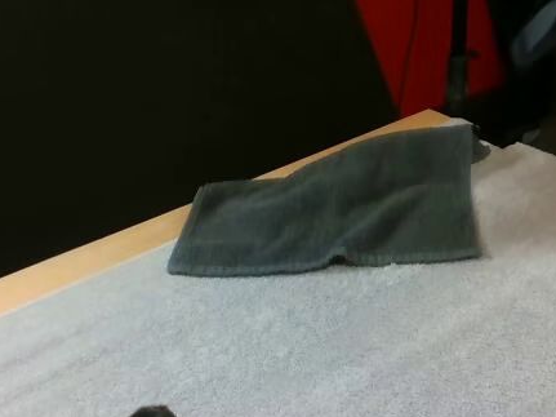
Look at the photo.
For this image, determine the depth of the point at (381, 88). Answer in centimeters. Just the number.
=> 127.2
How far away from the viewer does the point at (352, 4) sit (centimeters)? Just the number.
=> 117.8
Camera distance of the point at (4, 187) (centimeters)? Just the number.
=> 103.0
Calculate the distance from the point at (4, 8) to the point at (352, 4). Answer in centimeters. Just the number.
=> 48.7
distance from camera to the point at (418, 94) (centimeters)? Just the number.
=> 131.5
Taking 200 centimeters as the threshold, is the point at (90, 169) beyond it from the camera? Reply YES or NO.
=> NO
